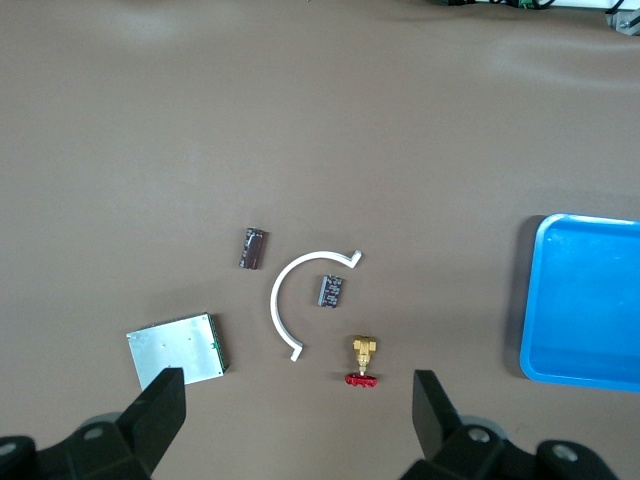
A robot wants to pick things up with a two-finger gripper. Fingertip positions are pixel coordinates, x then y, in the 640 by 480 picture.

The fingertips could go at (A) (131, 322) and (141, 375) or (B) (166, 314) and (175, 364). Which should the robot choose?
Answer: B

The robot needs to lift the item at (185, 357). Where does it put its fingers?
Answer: [[155, 317], [167, 370]]

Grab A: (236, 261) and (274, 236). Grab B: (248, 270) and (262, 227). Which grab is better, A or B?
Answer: B

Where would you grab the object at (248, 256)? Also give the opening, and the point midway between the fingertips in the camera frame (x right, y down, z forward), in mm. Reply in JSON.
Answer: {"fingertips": [[240, 245], [267, 251]], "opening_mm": 45, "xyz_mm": [-109, 6, 614]}

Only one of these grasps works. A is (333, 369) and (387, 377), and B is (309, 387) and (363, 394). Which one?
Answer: A

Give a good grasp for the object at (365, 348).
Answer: [[349, 357], [373, 359]]

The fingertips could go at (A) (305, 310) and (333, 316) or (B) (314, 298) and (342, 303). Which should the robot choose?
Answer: B

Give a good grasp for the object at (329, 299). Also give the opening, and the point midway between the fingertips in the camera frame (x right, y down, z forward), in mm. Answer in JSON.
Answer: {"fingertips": [[314, 287], [345, 294]], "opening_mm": 50, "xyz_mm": [12, 74, 618]}

